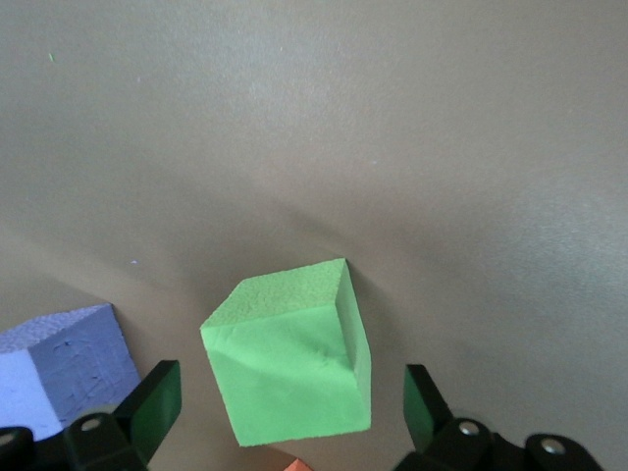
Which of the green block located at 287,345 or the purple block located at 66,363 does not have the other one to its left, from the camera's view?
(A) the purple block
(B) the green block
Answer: (A) the purple block
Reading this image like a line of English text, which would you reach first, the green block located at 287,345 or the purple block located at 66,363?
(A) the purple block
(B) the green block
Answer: (A) the purple block
